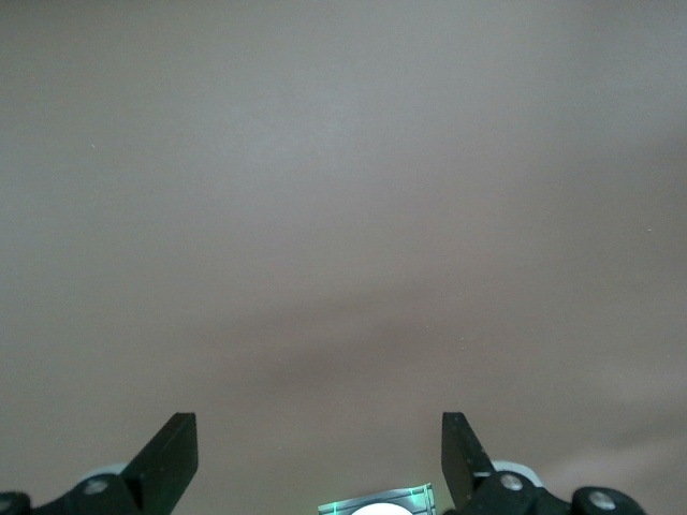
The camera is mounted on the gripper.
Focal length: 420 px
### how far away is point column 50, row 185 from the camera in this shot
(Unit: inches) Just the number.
23.0

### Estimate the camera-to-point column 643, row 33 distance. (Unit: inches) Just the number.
23.7

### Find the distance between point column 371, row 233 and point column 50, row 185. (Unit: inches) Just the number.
18.2

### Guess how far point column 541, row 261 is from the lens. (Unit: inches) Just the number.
25.5

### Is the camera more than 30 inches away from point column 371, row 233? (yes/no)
No.

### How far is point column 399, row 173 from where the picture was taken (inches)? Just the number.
24.1

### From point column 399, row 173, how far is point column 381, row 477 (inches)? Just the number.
19.6

